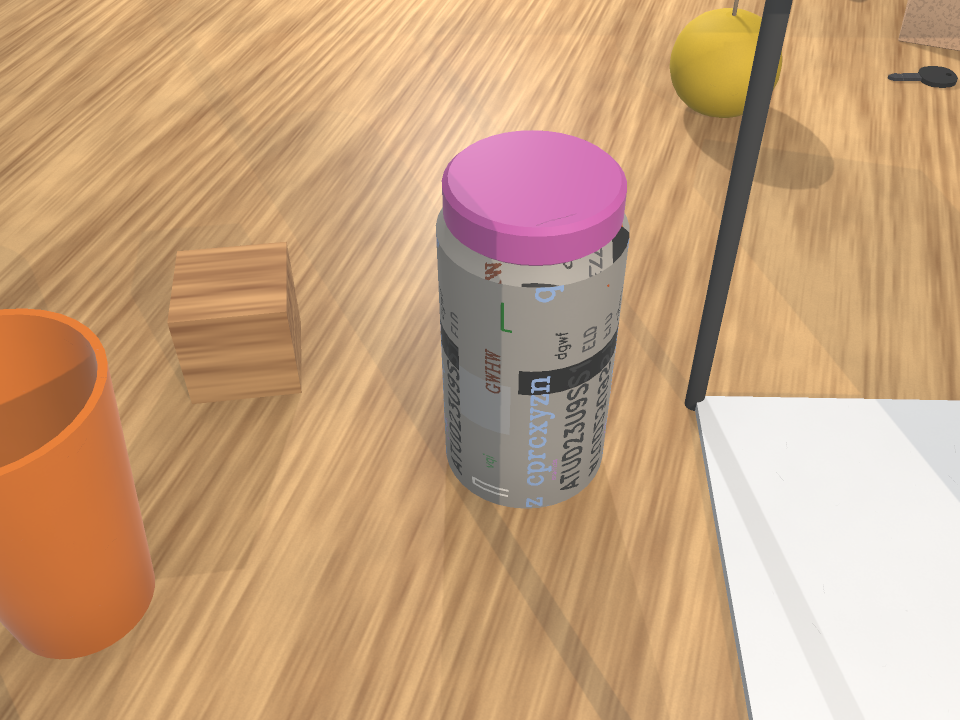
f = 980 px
Which one's nearer, the jar seen at x=529, y=312 or the surface at x=743, y=25? the jar seen at x=529, y=312
How far is the surface at x=553, y=168 from where the picture was taken? 12.7 in
Work out how far the surface at x=541, y=428 is from the camera's viewpoint. 14.0 in
Range to the cup seen at x=65, y=493? 11.4 in
Which of the cube seen at x=236, y=322 or the key seen at x=929, y=76 is the shorter distance from the camera? the cube
What's the camera depth reading for the surface at x=925, y=717? 12.8 in
The surface at x=174, y=565 vs the surface at x=119, y=446, which is nearer the lens? the surface at x=119, y=446
Can you tell how far the surface at x=319, y=176 is from the camera? 22.5 in
